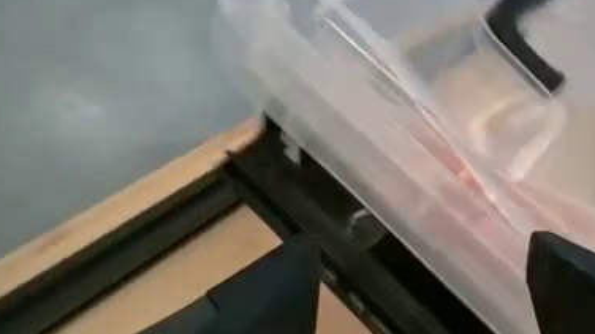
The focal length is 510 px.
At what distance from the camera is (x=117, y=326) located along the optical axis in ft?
0.811

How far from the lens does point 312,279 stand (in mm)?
98

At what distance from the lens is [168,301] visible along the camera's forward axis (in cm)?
25.6

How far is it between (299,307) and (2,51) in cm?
128.9

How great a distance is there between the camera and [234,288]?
3.13 inches

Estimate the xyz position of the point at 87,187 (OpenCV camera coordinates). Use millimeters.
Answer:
(-400, 40, 1048)

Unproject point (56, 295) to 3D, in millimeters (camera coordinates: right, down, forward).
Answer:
(-107, 58, 245)

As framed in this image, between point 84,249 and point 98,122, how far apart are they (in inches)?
36.74

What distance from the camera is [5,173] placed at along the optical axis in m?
1.035

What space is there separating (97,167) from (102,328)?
885 mm

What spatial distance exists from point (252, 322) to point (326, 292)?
20.9 cm

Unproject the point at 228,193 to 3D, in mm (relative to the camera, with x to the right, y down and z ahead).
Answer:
(-35, 14, 281)

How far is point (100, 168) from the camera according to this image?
1073 mm

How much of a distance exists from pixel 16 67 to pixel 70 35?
13.9 centimetres

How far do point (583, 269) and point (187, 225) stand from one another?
0.217 m

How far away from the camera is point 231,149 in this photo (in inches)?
11.56

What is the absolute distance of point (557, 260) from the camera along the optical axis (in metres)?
0.083

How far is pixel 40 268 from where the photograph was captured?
0.814ft
